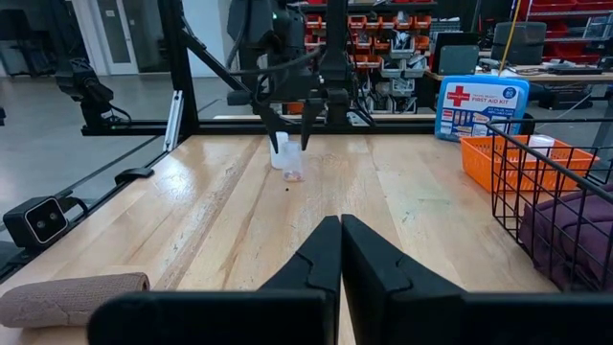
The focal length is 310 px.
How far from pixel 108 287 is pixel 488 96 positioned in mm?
686

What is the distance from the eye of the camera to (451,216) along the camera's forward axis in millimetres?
415

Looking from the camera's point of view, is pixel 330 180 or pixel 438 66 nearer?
pixel 330 180

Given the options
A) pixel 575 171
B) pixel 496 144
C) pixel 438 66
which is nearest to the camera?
pixel 575 171

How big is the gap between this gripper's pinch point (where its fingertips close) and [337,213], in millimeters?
324

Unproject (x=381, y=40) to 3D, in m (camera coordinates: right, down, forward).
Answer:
(0.566, -1.024, 2.381)

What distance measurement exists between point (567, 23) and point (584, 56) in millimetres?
437

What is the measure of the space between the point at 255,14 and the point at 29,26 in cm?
569.0

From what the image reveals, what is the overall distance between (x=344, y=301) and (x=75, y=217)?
0.380 m

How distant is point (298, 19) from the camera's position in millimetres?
437

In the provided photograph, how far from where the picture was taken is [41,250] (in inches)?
14.24

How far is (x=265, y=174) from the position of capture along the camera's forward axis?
0.549 meters

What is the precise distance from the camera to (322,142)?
699mm

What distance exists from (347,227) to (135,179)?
1.798 feet

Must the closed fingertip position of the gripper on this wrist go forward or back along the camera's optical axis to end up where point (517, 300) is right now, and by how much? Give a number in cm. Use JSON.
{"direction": "back", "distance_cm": 7.5}

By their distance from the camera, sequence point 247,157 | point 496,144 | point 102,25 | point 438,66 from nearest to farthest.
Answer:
point 496,144 < point 247,157 < point 438,66 < point 102,25

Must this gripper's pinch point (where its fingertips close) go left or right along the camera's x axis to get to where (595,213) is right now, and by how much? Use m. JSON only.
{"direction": "right", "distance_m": 0.254}

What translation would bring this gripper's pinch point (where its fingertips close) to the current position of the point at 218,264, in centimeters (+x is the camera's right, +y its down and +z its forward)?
(-10.8, 7.9, 23.2)

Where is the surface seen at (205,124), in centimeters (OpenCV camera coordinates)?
(-26.0, -12.8, 79.2)

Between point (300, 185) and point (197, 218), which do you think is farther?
point (300, 185)

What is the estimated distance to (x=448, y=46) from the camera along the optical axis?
222.8 centimetres

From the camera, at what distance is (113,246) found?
0.371 metres

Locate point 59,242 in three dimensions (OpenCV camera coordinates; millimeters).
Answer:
(-303, 84, 378)

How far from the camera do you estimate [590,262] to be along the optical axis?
24.2 centimetres

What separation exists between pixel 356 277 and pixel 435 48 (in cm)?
258.8

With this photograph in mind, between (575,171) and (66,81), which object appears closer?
(575,171)

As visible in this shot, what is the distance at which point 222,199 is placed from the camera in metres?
0.472
